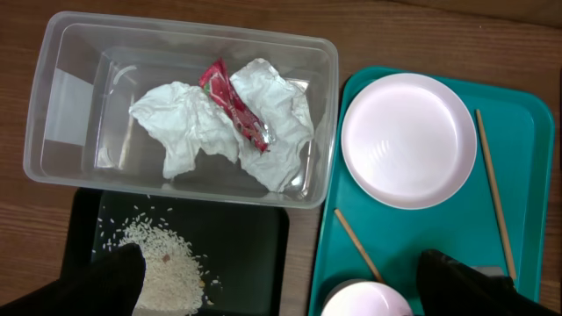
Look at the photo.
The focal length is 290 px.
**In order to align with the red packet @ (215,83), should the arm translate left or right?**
left

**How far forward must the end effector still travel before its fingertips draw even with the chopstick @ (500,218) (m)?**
0.252 m

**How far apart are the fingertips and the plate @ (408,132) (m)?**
0.370 m

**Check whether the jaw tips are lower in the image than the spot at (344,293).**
no

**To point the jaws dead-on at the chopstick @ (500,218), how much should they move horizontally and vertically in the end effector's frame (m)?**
0.310 m right, then 0.179 m down

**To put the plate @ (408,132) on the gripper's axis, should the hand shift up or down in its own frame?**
down

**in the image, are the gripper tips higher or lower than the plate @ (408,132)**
lower

